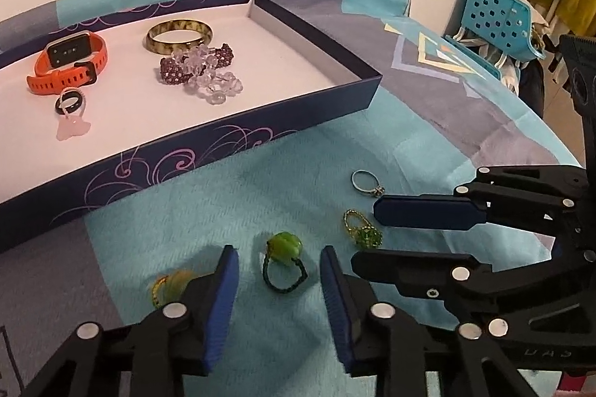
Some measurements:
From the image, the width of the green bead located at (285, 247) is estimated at 15 mm.
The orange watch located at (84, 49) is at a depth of 198 mm.
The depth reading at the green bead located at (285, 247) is 126 mm.
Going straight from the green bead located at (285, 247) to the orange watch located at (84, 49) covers 234 mm.
